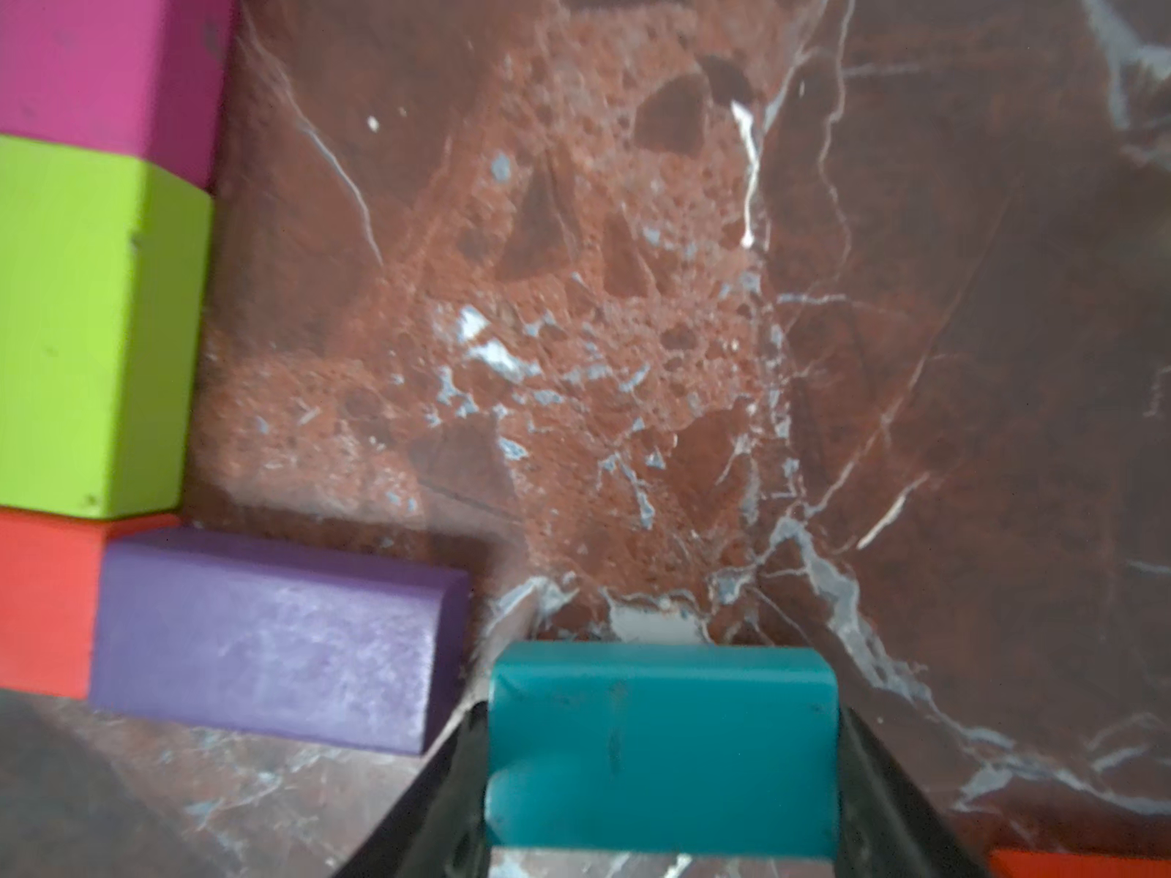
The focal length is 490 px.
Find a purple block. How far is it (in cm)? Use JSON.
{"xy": [256, 635], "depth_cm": 8.7}
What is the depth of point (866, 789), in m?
0.07
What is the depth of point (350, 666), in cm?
8.7
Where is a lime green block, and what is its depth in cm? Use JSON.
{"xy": [90, 230], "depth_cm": 8.5}
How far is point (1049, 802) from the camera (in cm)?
10.5
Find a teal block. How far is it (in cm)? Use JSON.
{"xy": [651, 748], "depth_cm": 8.5}
